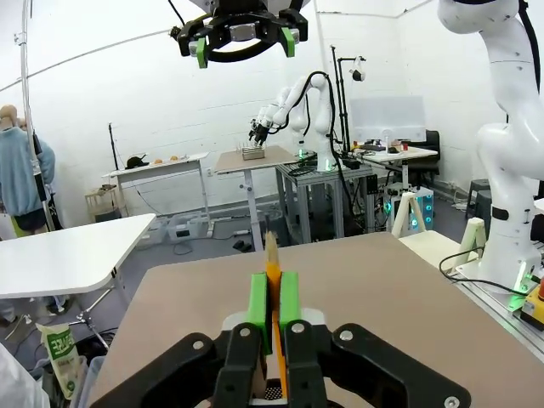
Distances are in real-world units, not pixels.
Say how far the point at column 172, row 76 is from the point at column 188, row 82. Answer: 0.21 m
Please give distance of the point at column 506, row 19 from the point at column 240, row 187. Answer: 3.71 m
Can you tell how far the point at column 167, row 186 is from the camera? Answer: 3.82 m
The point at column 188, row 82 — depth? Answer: 3.47 m
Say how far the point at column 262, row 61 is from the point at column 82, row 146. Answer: 2.55 m
